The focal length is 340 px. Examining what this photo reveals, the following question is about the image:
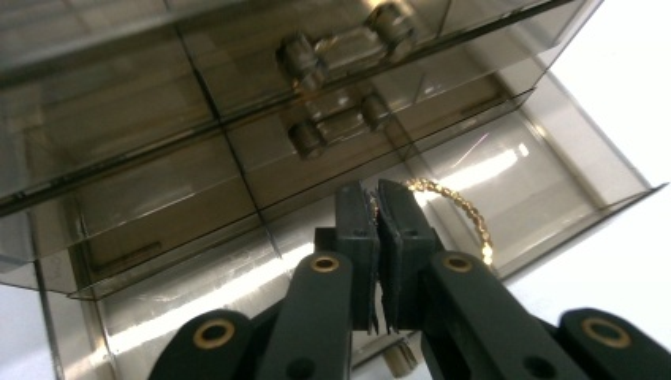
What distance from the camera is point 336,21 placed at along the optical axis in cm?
8.2

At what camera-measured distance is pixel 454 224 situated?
0.513ft

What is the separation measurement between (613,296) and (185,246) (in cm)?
18.7

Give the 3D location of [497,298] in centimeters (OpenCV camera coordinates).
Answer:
(2.9, 1.9, 6.0)

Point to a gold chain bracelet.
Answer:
(464, 203)

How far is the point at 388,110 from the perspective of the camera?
0.378 feet

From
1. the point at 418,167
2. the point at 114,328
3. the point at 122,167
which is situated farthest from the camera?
the point at 418,167

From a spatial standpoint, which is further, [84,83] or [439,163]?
[439,163]

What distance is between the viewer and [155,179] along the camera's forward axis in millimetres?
102

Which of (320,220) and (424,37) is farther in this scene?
(320,220)

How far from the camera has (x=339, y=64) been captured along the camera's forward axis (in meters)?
0.083

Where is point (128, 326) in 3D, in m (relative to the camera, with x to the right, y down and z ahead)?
(-0.083, 0.055, 0.136)

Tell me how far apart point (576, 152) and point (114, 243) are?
0.217m

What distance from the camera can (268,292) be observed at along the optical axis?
14.4 cm

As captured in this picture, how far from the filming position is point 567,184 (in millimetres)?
169

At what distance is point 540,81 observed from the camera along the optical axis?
0.165m

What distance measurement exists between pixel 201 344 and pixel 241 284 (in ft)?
0.305

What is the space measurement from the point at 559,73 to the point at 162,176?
216 mm
